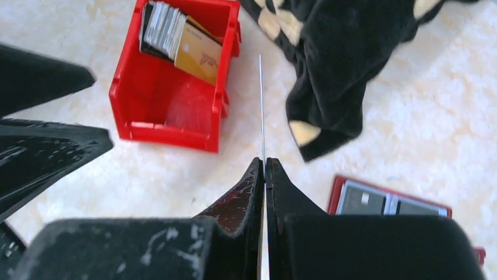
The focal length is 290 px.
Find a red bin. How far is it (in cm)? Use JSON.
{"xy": [170, 107], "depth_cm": 38.9}
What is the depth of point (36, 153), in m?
0.136
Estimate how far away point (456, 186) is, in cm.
38.9
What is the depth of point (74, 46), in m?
0.404
